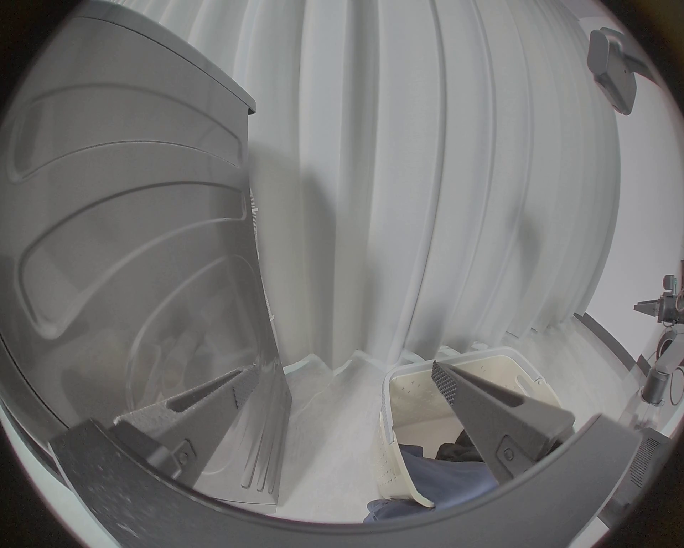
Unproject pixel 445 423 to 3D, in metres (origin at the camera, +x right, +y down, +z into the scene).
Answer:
(0.351, 0.505, 0.468)

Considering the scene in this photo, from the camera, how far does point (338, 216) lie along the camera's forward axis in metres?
0.433

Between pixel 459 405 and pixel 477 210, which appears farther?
pixel 477 210

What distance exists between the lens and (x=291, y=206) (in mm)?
483

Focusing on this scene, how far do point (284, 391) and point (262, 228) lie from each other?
1.532 feet

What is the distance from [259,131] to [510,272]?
1.003 metres

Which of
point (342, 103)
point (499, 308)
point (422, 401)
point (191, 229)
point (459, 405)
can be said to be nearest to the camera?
point (459, 405)

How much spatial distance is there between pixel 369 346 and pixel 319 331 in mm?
238

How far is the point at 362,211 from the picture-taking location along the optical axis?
1.639 ft

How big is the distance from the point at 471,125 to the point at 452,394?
0.642 m

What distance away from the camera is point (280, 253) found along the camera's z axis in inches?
20.09

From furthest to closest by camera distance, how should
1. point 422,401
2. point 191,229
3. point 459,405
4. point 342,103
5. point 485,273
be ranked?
point 485,273, point 422,401, point 342,103, point 191,229, point 459,405

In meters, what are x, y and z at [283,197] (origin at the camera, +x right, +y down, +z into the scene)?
(-0.154, -0.202, 0.457)

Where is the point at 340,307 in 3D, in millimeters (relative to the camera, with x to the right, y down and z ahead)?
(-3, 104, 567)

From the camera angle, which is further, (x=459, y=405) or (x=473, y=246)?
(x=473, y=246)

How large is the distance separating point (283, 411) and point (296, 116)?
0.814m

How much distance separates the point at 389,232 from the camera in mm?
531

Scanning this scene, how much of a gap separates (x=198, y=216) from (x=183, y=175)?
1.89 inches

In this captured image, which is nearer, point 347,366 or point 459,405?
point 459,405

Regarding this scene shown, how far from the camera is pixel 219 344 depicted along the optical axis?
0.206 metres

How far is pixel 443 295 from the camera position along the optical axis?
59.7cm

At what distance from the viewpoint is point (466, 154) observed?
411mm

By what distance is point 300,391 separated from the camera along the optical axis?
2.009ft
